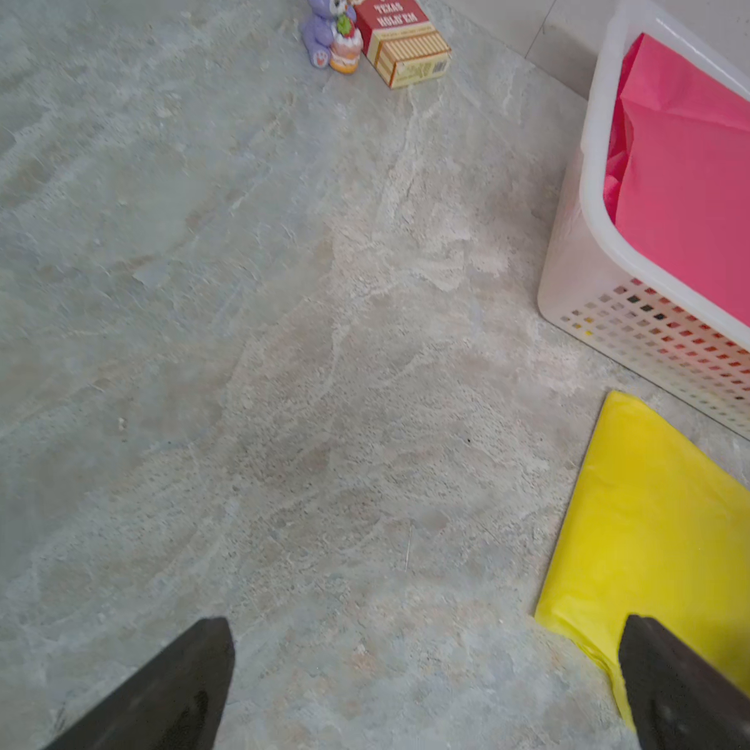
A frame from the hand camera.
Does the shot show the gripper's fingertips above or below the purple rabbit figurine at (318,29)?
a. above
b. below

b

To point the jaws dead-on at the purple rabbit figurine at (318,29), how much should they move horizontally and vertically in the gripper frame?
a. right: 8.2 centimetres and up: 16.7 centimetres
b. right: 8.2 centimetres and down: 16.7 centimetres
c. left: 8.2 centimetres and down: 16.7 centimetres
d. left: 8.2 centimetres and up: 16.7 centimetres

d

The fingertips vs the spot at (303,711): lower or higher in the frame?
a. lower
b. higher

b

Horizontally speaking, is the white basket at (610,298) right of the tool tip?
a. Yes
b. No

a

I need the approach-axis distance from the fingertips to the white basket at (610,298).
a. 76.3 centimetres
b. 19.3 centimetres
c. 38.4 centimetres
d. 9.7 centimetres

b

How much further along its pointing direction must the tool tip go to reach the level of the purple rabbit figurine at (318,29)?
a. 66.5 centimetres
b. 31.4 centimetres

b

